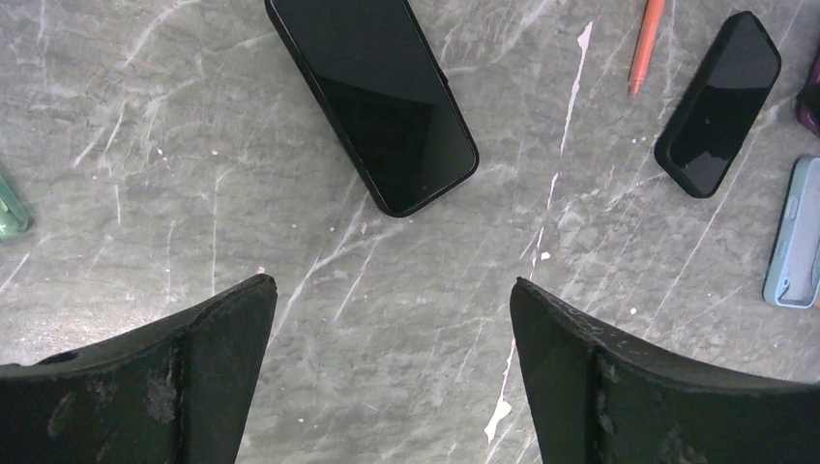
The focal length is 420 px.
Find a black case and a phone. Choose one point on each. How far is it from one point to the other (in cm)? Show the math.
Black case: pixel (278, 21), depth ≈ 22.3 cm
Phone: pixel (354, 41), depth ≈ 23.7 cm
Difference across the image ≈ 3.9 cm
Depth difference = 23.7 - 22.3 = 1.4 cm
Total distance = √(difference across the image² + depth difference²) = √(3.9² + 1.4²) = 4.1 cm
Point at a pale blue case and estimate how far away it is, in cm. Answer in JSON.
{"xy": [793, 277], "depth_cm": 43.3}
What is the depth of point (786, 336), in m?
0.451
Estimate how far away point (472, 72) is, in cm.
27.8
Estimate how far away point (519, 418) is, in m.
0.333
